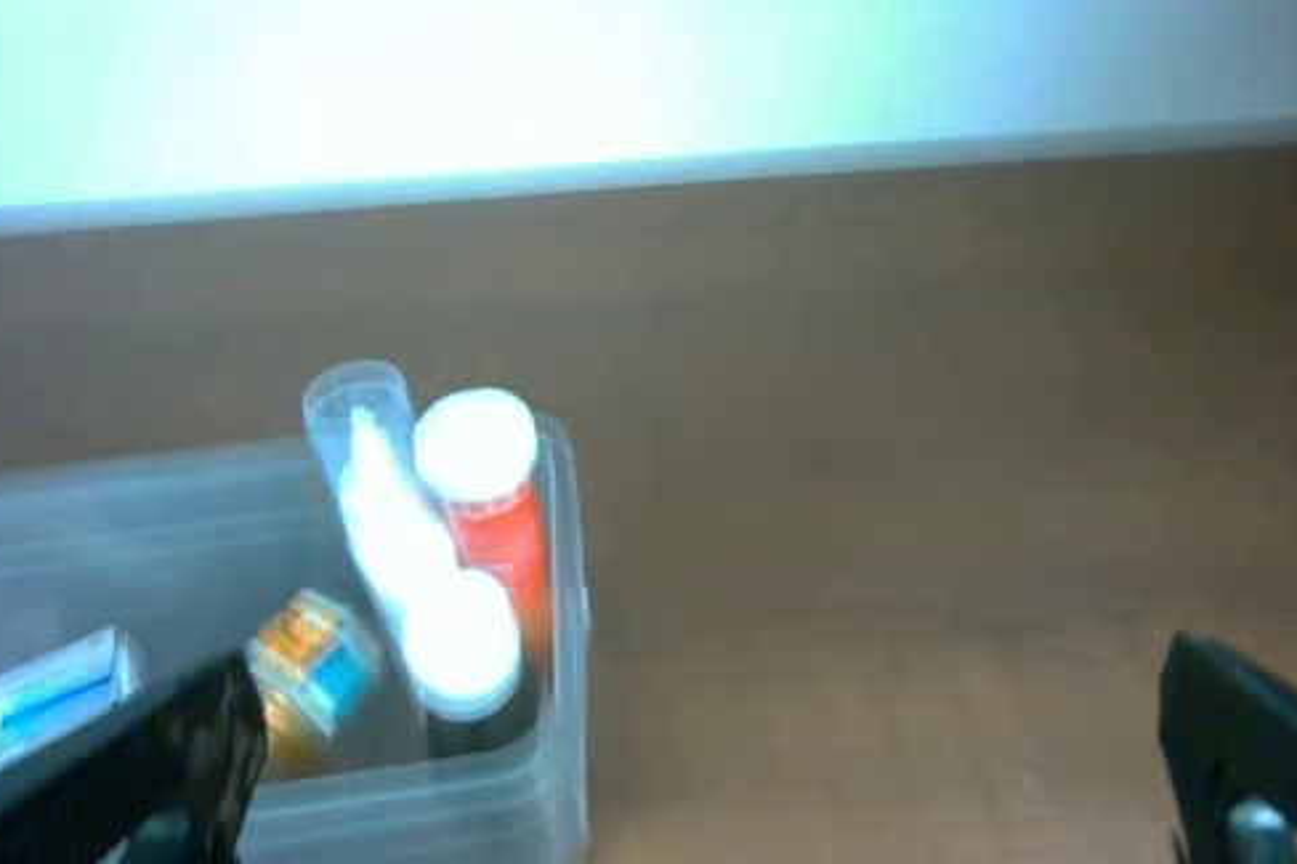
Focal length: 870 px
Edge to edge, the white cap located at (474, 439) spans 1.4 inches.
